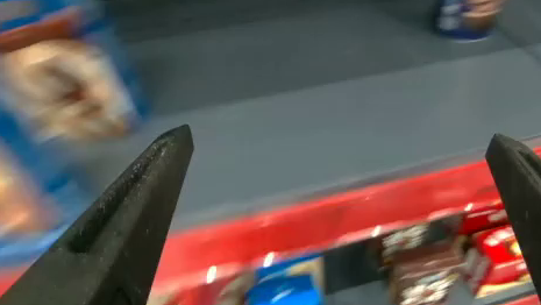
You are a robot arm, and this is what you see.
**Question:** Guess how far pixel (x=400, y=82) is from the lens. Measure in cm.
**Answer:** Looks like 36.1 cm.

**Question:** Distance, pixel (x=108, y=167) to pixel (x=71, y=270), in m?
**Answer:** Approximately 0.263 m.

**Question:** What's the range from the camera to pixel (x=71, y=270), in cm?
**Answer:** It's about 7.7 cm away.

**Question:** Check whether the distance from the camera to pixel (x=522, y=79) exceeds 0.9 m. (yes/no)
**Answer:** no

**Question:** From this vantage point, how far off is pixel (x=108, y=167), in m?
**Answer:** Pixel (x=108, y=167) sits about 0.323 m away.

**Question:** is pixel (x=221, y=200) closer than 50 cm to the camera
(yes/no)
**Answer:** yes

